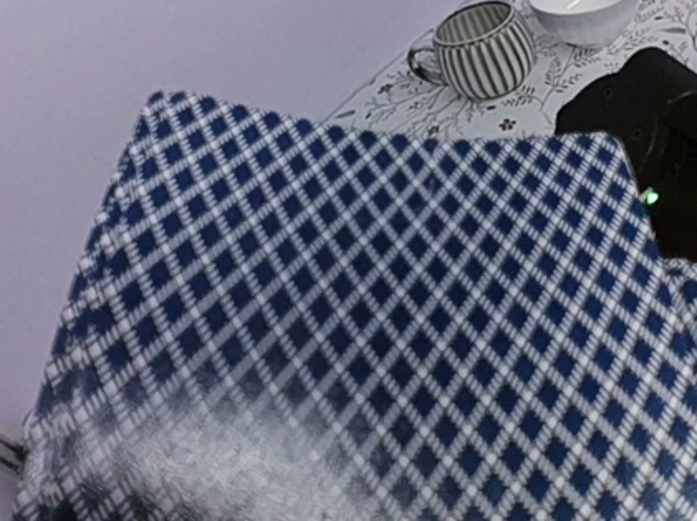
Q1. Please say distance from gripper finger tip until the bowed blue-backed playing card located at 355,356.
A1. 56 millimeters

